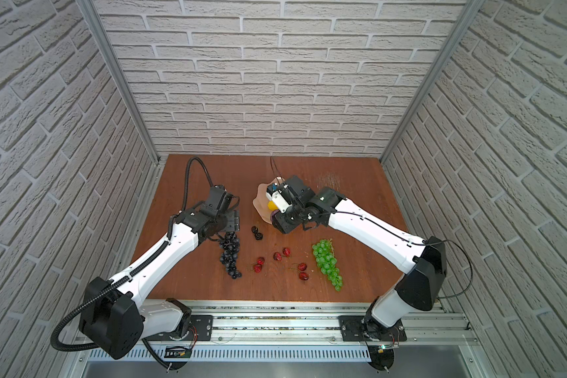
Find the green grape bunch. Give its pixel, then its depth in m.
(324, 250), 0.884 m
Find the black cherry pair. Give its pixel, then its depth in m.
(258, 236), 0.944 m
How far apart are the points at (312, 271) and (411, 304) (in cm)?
41.4
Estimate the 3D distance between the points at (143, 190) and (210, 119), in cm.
47.4
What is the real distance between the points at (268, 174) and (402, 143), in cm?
65.6
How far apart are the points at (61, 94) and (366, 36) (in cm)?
97.8
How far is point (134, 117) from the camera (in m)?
1.046
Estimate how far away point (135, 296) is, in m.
0.414
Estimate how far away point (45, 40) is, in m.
0.609
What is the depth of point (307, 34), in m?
0.833
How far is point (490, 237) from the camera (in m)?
0.697
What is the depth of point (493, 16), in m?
0.700
